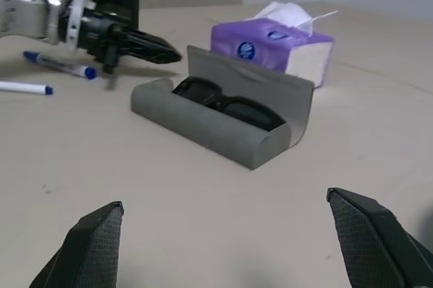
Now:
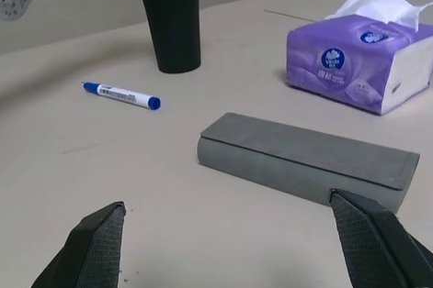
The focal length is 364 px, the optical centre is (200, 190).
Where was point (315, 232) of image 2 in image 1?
[214, 169]
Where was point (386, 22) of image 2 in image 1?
[289, 26]
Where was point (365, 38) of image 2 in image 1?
[271, 35]
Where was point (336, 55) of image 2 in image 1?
[249, 47]
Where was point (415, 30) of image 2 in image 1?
[309, 35]
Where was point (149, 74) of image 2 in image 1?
hidden
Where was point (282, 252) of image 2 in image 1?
[186, 180]
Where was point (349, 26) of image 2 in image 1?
[261, 25]
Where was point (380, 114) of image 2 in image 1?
hidden
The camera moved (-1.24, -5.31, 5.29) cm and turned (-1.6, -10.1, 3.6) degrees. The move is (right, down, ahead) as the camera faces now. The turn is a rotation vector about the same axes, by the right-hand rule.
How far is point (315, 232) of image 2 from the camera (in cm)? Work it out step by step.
Same point in image 1: (214, 169)
Lens distortion: small
Without the rotation = (214, 169) rotated by (1.6, 10.1, -3.6) degrees = (278, 155)
Disparity in y = 155 - 232 = -77 px
Pixels from centre = 155 - 190 = -35 px
Depth = (focal length · move down - pixels from centre · move ahead) / disparity = (364 · (-5.31) - (-35) · 5.29) / (-77) = (-1932.84 - (-185.15)) / (-77) = -1747.69 / (-77) = 22.7 cm
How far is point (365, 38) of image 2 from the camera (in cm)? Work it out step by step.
Same point in image 1: (271, 35)
Lens distortion: small
Without the rotation = (271, 35) rotated by (1.6, 10.1, -3.6) degrees = (331, 8)
Disparity in x = 331 - 365 = -34 px
Pixels from centre = 331 - 200 = 131 px
Depth = (focal length · move right - pixels from centre · move ahead) / disparity = (364 · (-1.24) - 131 · 5.29) / (-34) = (-451.36 - 692.99) / (-34) = -1144.35 / (-34) = 33.7 cm
